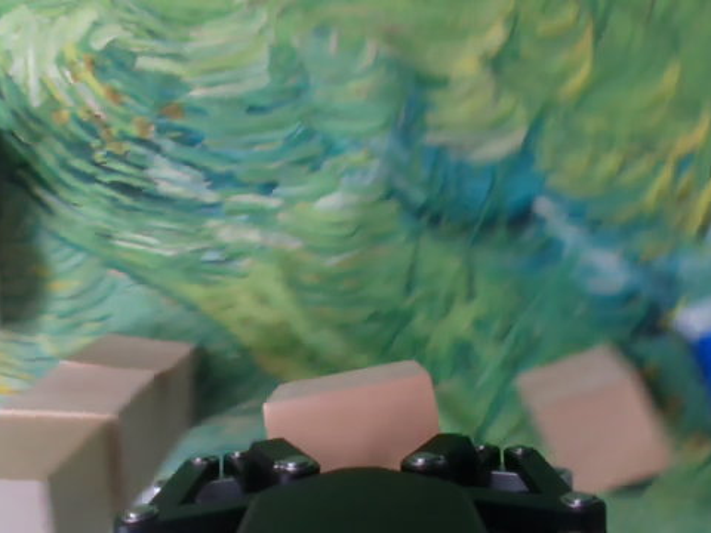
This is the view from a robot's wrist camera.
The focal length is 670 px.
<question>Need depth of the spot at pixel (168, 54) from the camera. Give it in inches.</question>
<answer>16</answer>
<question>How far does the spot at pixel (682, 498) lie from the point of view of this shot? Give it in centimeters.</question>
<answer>43</answer>
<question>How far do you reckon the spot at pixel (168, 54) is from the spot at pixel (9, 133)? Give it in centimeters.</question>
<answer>11</answer>
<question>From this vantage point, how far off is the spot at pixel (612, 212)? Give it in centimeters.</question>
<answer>40</answer>
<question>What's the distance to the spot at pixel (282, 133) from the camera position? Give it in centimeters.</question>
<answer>41</answer>
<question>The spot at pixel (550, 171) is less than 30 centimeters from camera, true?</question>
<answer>no</answer>
